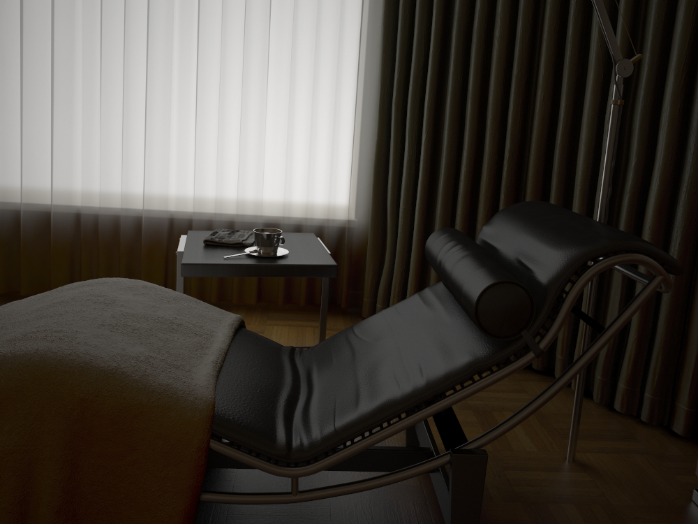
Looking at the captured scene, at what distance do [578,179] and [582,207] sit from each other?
0.11 metres

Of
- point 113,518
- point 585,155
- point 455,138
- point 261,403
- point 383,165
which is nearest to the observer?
point 113,518

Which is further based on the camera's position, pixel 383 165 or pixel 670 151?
pixel 383 165

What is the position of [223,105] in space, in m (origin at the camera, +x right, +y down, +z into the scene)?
(-0.59, -0.74, 2.86)

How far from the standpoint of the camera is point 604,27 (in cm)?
163

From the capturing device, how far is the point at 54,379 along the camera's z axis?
1.22 meters

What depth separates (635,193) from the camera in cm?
213

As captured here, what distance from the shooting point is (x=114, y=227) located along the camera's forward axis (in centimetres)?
300

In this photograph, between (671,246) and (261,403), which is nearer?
(261,403)

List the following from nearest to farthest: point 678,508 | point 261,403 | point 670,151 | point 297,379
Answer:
point 261,403 → point 297,379 → point 678,508 → point 670,151

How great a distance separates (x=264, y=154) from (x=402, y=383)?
1826 mm

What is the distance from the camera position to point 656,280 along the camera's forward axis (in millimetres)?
1262

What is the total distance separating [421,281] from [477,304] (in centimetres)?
152

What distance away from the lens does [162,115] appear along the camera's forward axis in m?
2.86

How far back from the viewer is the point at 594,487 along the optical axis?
6.00ft

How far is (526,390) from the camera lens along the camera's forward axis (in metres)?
2.43

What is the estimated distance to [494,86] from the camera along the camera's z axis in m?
2.43

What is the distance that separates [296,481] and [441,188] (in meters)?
1.59

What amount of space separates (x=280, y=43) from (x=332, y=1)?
0.31 m

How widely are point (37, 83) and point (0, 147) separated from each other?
1.13ft

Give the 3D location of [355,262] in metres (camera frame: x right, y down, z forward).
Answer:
(0.03, 0.00, 3.10)

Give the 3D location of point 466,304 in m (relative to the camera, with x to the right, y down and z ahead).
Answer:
(0.25, 0.09, 1.32)

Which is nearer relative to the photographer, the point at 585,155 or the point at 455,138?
the point at 585,155
